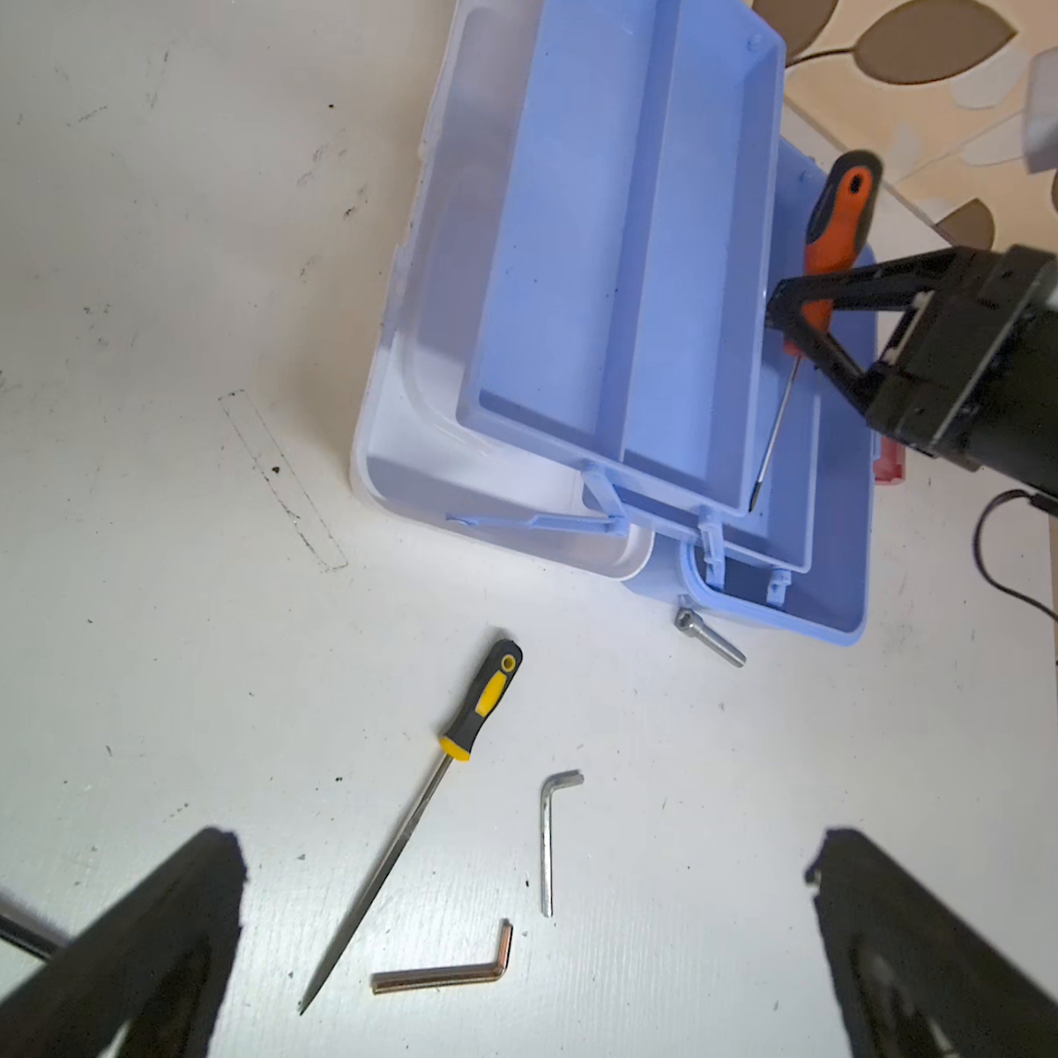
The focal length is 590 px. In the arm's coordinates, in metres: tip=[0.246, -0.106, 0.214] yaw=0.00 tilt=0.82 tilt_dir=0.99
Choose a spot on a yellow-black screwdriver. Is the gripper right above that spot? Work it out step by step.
Yellow-black screwdriver: pixel (489, 685)
Going straight down, the gripper lands at: (294, 728)
Error right in the image ≈ 0.090 m
Error up in the image ≈ 0.016 m
Image right, in the arm's axes = (cos(yaw), sin(yaw)) = (cos(0.00), sin(0.00)) = (1.000, 0.000)
Image up, in the arm's axes = (-sin(yaw), cos(yaw)) = (0.000, 1.000)
Move = error right × image right + error up × image up = 0.090 × (1.000, 0.000) + 0.016 × (0.000, 1.000) = (0.090, 0.016) m
Goal = tip + move = (0.246, -0.106) + (0.090, 0.016) = (0.336, -0.090) m
Length of the move = √(0.090² + 0.016²) = 0.091 m
Lined up (within 0.02 m)? 0.091 ≥ 0.02, so no
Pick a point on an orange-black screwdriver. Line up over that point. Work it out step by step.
Orange-black screwdriver: pixel (842, 214)
Going straight down, the gripper lands at: (294, 728)
Error right in the image ≈ 0.225 m
Error up in the image ≈ 0.236 m
Image right, in the arm's axes = (cos(yaw), sin(yaw)) = (cos(0.00), sin(0.00)) = (1.000, 0.000)
Image up, in the arm's axes = (-sin(yaw), cos(yaw)) = (0.000, 1.000)
Move = error right × image right + error up × image up = 0.225 × (1.000, 0.000) + 0.236 × (0.000, 1.000) = (0.225, 0.236) m
Goal = tip + move = (0.246, -0.106) + (0.225, 0.236) = (0.471, 0.130) m
Length of the move = √(0.225² + 0.236²) = 0.326 m
Lined up already (within 0.02 m)? 0.326 ≥ 0.02, so no
